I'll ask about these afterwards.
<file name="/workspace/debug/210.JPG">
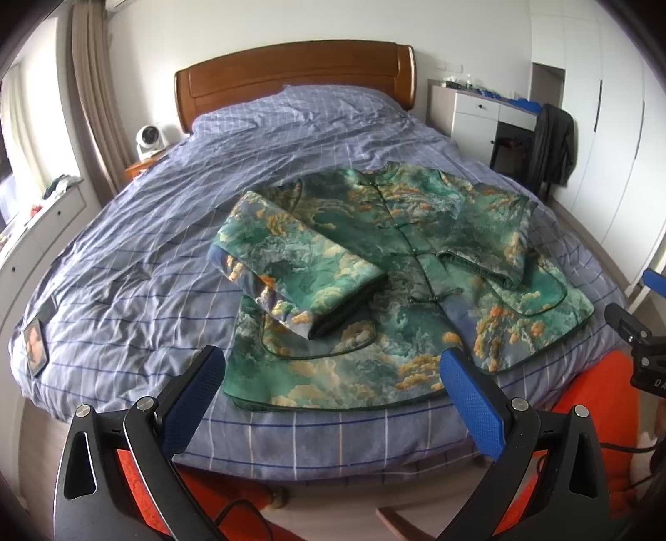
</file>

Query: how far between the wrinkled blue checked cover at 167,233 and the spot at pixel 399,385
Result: 21.8 inches
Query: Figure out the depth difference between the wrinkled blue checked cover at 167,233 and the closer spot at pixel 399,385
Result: 9.8 inches
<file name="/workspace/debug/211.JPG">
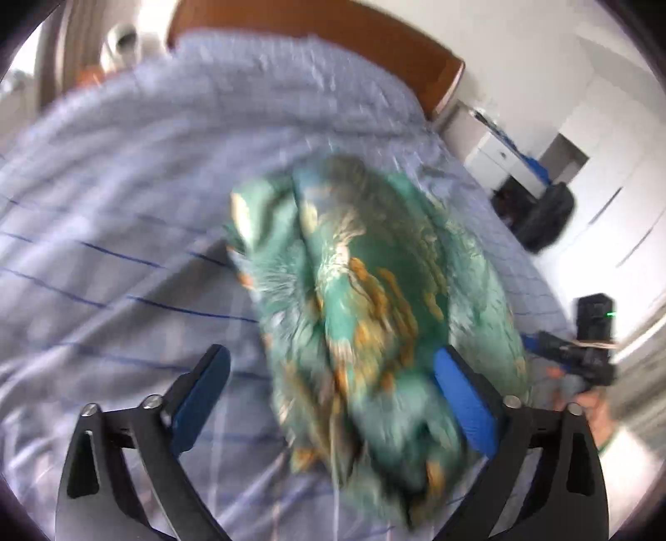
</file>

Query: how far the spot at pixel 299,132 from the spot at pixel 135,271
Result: 15.4 inches
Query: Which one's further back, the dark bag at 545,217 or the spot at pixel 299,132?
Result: The dark bag at 545,217
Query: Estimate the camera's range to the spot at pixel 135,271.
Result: 6.0 inches
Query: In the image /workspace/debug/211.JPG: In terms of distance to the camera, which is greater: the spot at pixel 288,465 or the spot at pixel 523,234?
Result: The spot at pixel 523,234
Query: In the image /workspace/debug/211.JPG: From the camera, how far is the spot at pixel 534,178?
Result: 61.5 inches
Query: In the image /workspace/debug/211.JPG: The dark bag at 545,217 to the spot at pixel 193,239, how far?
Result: 95.2 inches
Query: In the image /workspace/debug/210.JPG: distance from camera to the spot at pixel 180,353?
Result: 11.8 inches
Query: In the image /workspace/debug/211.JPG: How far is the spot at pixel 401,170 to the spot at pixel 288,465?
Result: 21.7 inches
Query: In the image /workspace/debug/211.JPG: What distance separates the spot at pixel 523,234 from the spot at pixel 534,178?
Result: 20.1 inches
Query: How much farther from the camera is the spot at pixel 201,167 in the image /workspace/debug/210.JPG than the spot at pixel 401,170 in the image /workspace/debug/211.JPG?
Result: 12.4 inches
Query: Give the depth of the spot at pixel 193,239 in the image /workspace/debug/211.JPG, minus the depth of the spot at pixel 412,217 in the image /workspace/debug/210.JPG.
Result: -11.7 inches
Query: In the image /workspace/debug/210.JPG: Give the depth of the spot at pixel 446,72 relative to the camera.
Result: 62.0 inches
